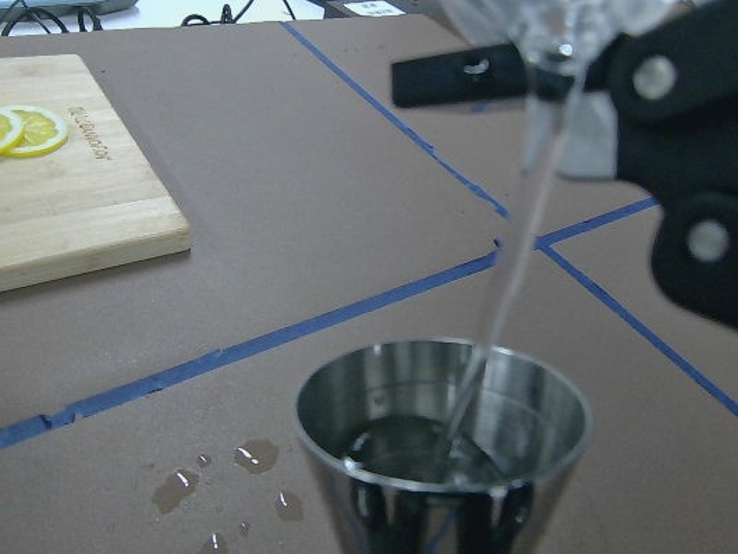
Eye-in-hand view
### I'd like the distance from the camera to the point at x=588, y=67. [centimeters]
9.5 cm

### Need to know if the point at x=50, y=249 is further from the camera than the point at x=373, y=39. Reply YES or NO.
NO

### What's the distance to the point at x=488, y=451 from the camera position? [centimeters]
16.3 cm

### Give me the range from the camera to the point at x=227, y=269. [centimeters]
39.7 cm

### Which sits in front relative to the camera, the point at x=293, y=84 or the point at x=332, y=212?
the point at x=332, y=212

